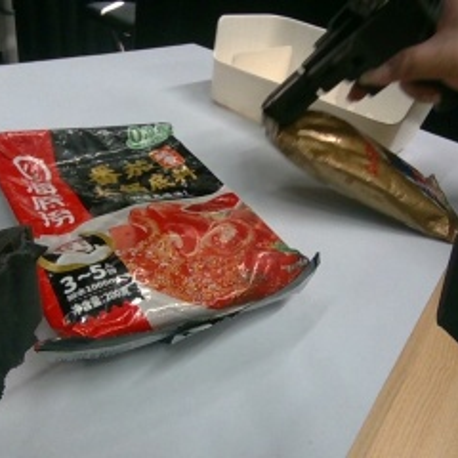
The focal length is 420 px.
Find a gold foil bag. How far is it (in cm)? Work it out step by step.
Location: (342, 157)
Endpoints: (349, 198), (381, 148)
Size in pixels = √((381 − 349)² + (198 − 148)²) = 59 px
Actual size ≈ 4.7 cm
Depth = focal length × actual size ÷ size in pixels = 420 × 4.7 ÷ 59 = 33.5 cm
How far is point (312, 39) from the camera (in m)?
0.511
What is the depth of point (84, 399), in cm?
17.5
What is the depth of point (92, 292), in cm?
17.5
